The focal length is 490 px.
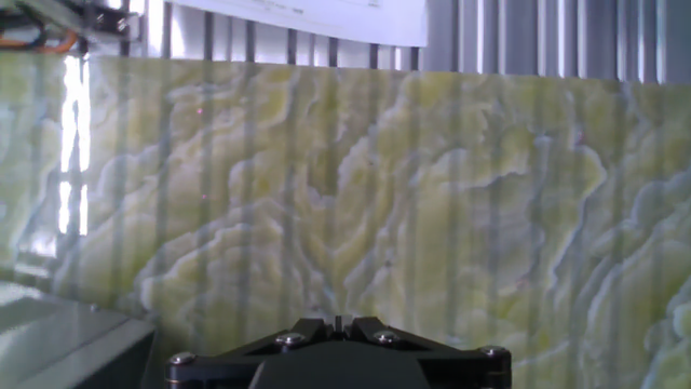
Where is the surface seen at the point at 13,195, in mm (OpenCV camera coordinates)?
(-318, 5, 464)

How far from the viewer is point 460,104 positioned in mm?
477

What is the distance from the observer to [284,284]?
0.47m

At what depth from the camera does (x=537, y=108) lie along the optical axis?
1.571 ft

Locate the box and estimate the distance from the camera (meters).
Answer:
(59, 340), 0.352 meters

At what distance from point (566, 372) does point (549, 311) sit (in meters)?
0.06

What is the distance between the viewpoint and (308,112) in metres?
0.47

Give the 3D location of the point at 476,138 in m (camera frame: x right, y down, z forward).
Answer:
(0.125, -0.050, 0.477)

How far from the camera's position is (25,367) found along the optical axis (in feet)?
0.97

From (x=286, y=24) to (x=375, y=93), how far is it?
105 mm

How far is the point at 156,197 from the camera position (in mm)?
468

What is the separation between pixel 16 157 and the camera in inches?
18.31

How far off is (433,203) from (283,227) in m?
0.15

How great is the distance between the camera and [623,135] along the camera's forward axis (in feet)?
1.58

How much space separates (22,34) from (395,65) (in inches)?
14.07
